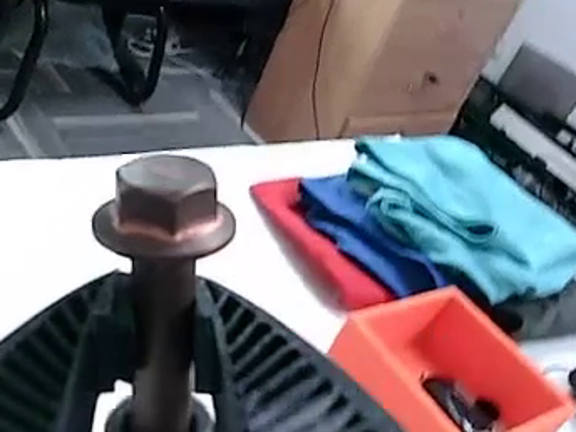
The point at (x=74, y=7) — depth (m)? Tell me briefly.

2.23 meters.

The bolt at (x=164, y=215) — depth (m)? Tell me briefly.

0.11 meters.

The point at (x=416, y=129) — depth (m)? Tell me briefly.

2.20 meters.

